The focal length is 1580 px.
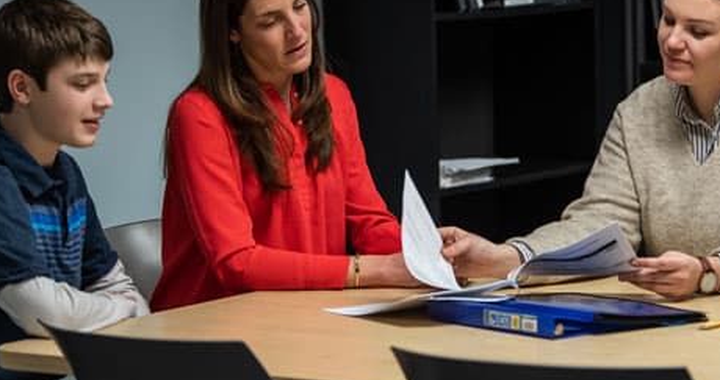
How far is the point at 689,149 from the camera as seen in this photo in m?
2.89

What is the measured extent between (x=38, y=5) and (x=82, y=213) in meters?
0.36

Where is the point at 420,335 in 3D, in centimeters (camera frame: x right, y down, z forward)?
(9, 22, 237)

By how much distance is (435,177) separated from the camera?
400 cm

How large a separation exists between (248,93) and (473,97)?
6.34 ft

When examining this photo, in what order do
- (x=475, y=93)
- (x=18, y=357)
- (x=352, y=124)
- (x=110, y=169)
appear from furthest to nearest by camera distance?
(x=475, y=93), (x=110, y=169), (x=352, y=124), (x=18, y=357)

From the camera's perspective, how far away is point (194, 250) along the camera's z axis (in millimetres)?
2883

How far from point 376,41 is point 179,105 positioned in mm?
1305

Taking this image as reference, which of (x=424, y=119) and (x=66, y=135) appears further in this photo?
(x=424, y=119)

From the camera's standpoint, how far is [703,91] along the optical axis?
2865mm

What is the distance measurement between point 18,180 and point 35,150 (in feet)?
0.30

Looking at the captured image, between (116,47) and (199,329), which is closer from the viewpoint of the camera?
(199,329)

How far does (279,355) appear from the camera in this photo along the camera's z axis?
7.39ft

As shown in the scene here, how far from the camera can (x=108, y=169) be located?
3.73 meters

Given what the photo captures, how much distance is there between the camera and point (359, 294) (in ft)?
8.95

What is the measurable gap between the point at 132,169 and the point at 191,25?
0.40 meters

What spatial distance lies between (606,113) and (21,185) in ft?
7.73

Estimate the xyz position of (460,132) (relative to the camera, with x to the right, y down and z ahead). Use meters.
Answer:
(0.30, -0.17, 4.69)

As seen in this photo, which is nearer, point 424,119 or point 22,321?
point 22,321

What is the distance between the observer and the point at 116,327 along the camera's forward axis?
2516 millimetres

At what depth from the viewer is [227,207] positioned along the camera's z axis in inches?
108

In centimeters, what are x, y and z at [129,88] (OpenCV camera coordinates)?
(-55, -24, 378)

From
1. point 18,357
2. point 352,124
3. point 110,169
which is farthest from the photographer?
point 110,169
